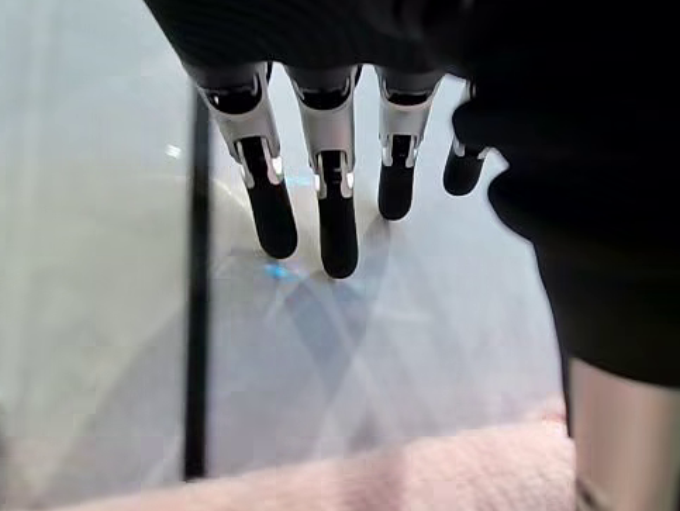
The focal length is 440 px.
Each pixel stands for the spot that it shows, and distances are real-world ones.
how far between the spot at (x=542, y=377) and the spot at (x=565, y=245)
166 millimeters
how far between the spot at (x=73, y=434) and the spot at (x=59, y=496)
15 millimeters
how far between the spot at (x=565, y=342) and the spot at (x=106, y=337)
118 millimeters
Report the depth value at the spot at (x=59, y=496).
115 millimeters
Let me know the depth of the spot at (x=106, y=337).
128 millimeters
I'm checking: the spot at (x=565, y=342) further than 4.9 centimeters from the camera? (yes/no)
Yes
